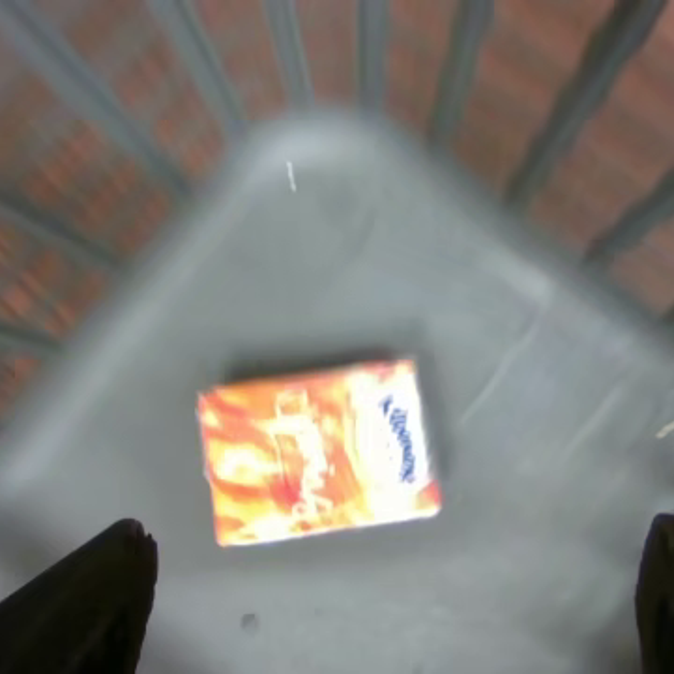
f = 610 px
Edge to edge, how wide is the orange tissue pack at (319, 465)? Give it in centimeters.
Approx. 7.7 cm

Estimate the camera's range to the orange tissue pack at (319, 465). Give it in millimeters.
Approx. 213 mm

